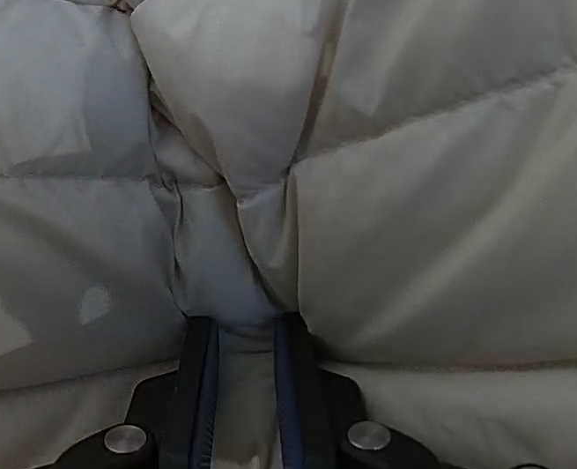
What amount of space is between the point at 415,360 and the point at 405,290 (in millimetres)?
15

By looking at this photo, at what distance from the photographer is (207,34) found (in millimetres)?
114

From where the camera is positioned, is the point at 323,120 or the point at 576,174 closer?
the point at 576,174

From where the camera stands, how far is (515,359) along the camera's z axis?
3.72 inches

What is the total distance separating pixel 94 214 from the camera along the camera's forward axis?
12.2cm

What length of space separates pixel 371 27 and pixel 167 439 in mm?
84

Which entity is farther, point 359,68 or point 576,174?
point 359,68

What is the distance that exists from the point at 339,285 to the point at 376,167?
25 millimetres

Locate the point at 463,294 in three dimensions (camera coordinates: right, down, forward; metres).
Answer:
(0.032, 0.011, 0.097)

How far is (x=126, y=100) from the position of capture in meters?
0.13

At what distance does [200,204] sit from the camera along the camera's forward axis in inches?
4.97

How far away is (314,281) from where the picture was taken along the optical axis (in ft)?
0.37

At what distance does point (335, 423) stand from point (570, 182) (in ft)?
0.19

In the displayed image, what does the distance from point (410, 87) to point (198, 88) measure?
4.7 cm

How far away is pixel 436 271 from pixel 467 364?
2.0 cm

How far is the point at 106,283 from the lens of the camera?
12.4 cm

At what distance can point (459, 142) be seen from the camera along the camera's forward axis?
0.09m

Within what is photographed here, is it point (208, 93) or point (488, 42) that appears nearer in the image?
point (488, 42)

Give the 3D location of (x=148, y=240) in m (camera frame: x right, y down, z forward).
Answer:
(-0.034, 0.002, 0.129)

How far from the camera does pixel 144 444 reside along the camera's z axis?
0.08 m

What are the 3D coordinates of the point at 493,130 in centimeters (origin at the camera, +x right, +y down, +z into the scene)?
(3.7, -1.8, 9.2)
